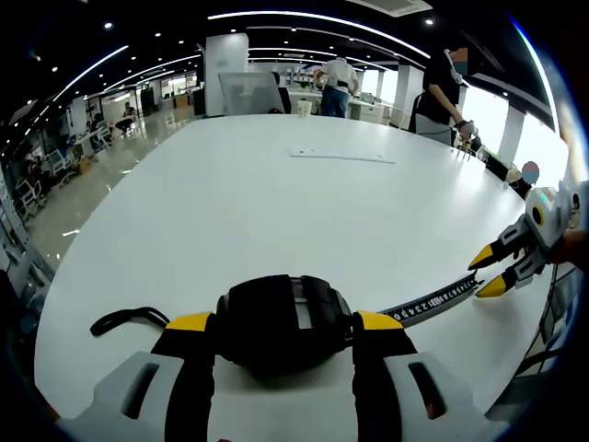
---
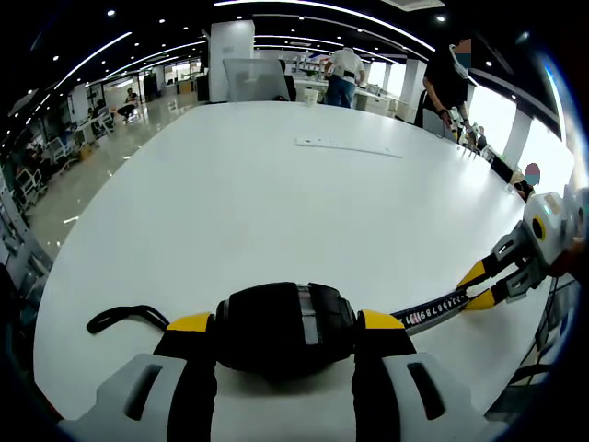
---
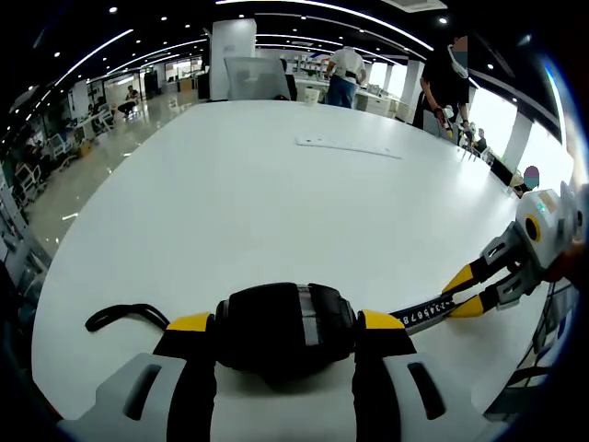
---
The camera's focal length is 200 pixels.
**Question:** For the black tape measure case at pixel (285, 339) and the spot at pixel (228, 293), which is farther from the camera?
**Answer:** The spot at pixel (228, 293).

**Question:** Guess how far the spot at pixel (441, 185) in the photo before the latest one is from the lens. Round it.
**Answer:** Approx. 0.38 m.

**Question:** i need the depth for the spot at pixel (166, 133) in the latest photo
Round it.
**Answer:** Approx. 0.48 m.

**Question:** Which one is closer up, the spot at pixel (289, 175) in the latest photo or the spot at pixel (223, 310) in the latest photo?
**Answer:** The spot at pixel (223, 310) in the latest photo.

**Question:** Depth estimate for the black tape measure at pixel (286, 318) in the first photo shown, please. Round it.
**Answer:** Approx. 0.08 m.

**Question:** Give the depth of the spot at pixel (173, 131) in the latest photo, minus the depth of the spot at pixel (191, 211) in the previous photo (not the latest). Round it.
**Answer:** 0.24 m.

